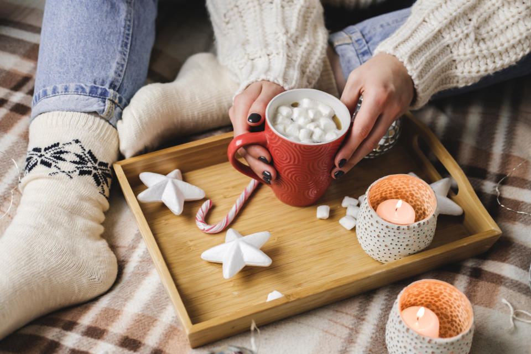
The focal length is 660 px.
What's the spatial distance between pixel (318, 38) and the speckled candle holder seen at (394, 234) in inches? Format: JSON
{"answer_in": 11.1}
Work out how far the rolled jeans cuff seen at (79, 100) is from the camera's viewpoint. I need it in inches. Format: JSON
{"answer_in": 29.6}
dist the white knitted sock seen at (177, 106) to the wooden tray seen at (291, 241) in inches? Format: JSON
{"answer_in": 8.8}
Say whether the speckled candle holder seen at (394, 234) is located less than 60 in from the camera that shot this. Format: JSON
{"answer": true}
